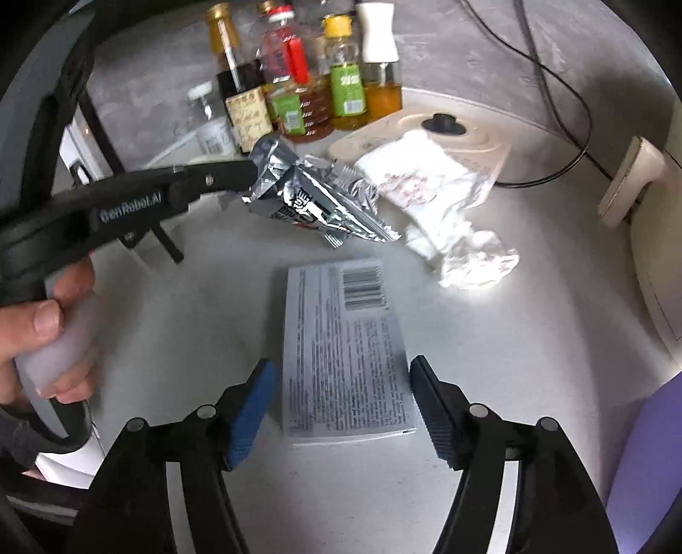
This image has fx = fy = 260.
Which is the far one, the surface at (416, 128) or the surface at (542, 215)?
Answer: the surface at (416, 128)
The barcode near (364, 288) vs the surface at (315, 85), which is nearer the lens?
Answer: the barcode near (364, 288)
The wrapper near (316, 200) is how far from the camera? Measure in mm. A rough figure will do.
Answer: 146 mm
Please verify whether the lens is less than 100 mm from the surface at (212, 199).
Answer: no
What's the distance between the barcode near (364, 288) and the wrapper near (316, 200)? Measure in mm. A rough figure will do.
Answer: 59 mm
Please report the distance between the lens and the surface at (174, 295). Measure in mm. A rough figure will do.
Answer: 197 mm
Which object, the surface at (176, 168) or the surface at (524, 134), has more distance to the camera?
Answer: the surface at (524, 134)
